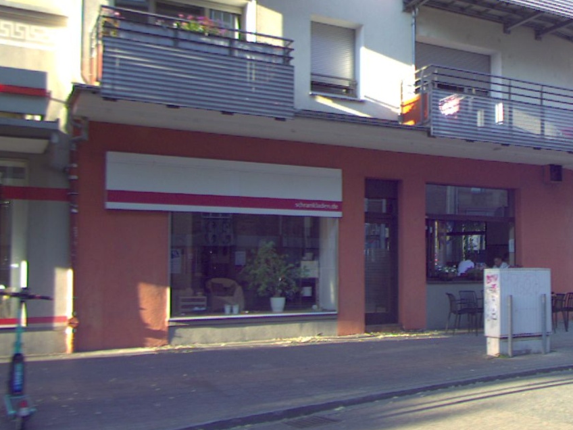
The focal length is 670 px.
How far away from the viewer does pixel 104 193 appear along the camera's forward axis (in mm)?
11593

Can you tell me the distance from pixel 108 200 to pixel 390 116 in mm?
5741

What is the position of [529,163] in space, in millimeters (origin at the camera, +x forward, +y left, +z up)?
(15416, -5830, 1211)

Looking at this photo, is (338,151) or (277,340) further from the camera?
(338,151)

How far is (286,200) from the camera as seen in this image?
1280 cm

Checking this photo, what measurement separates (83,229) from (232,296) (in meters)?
3.94

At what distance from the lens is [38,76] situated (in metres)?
10.1

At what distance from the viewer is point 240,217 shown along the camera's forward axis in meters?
17.2

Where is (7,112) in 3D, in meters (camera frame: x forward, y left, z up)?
(11.60, 4.48, 1.59)

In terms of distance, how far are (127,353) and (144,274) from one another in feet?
4.80

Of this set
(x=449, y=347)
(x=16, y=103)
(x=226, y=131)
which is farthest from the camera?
(x=226, y=131)

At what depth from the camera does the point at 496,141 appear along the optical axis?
45.1 feet

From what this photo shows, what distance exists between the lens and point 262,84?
1133 centimetres

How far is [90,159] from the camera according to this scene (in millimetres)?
11664

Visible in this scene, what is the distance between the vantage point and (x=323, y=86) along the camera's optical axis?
13543 millimetres

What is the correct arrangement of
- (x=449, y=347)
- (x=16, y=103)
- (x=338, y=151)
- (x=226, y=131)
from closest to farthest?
(x=16, y=103), (x=449, y=347), (x=226, y=131), (x=338, y=151)

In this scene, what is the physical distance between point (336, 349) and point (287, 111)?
3915 millimetres

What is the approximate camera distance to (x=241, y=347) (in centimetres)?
1087

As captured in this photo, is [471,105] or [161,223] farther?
[471,105]

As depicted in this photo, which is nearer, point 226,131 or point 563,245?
point 226,131

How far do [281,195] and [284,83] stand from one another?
2.19 meters

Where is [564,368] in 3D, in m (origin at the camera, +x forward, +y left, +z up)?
(9.11, -4.00, -2.13)

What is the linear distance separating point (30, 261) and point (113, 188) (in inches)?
66.8
